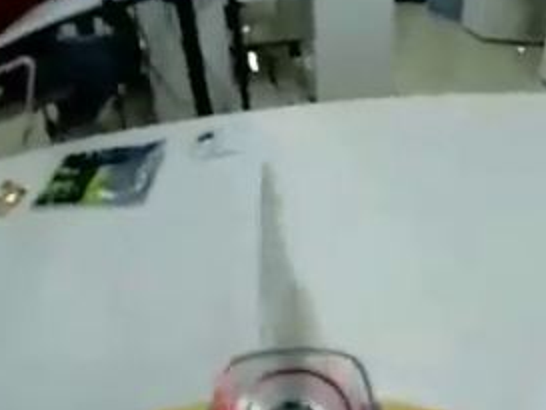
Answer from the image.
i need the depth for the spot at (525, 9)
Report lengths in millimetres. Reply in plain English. From where the picture was taken, the spot at (525, 9) is about 2740 millimetres away.
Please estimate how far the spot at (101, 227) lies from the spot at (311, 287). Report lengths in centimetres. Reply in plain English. The straight-line distance between the spot at (101, 227) and the spot at (311, 287) is 22 centimetres.
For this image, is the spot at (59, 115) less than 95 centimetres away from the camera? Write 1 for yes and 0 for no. 0
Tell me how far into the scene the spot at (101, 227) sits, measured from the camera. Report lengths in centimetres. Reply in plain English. The distance from the camera to the spot at (101, 227) is 40 centimetres.
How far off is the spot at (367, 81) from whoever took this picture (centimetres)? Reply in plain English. The range from the camera to the spot at (367, 81) is 202 centimetres.
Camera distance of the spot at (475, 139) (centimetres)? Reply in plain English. Measured from the camera, the spot at (475, 139) is 48 centimetres away.
